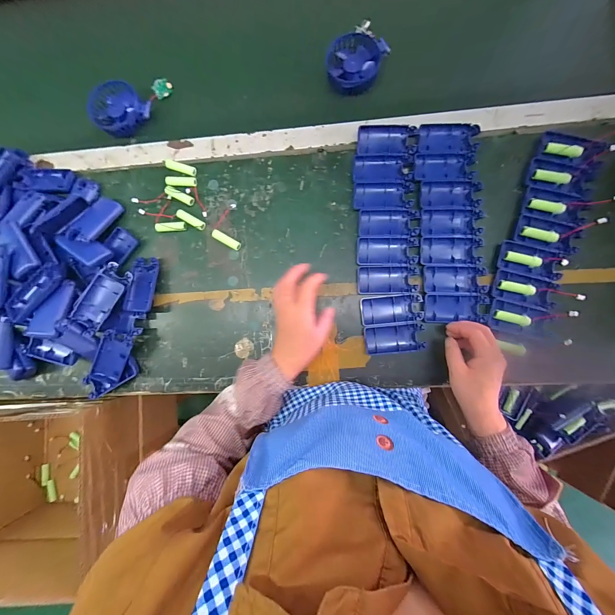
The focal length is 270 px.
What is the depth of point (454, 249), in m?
0.43
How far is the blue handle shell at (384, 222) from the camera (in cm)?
44.4
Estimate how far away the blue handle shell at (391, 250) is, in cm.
44.2
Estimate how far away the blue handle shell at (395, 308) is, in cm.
43.7
